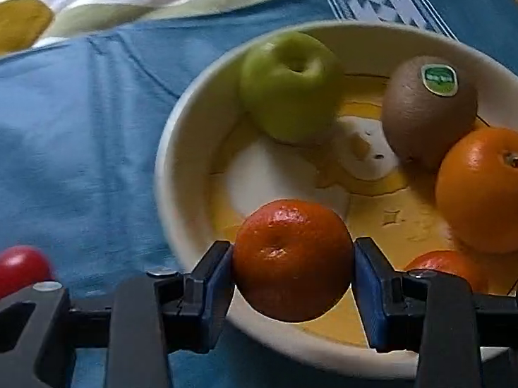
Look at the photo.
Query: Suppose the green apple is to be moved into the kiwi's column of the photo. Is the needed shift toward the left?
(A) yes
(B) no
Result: (B)
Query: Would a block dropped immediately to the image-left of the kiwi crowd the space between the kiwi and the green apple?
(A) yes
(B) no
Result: (A)
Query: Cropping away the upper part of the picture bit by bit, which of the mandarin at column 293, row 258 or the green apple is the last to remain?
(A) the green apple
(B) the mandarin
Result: (B)
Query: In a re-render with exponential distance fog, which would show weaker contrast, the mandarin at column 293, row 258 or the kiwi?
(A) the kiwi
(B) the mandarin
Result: (A)
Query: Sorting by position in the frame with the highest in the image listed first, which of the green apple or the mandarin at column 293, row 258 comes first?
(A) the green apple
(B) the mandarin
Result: (A)
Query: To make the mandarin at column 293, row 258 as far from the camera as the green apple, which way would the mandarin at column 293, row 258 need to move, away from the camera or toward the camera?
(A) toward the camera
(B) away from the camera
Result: (B)
